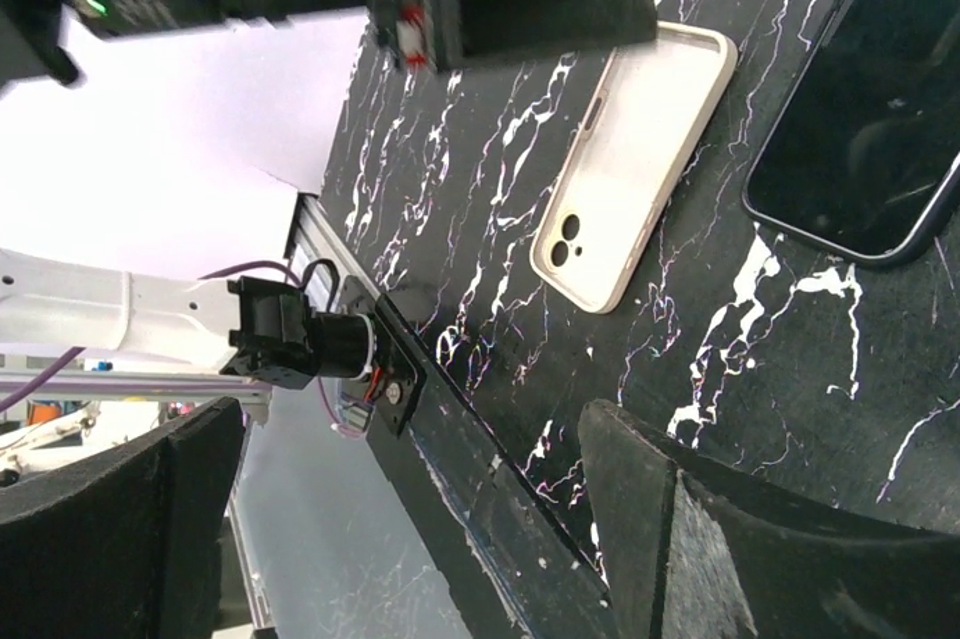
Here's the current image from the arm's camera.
If I'm looking through this camera, how far away is the phone at (x=903, y=107), in inches?
The camera's distance to the phone at (x=903, y=107) comes out to 8.4 inches.
Determine if the phone at (x=903, y=107) is positioned left of the end effector. Return a boolean.
False
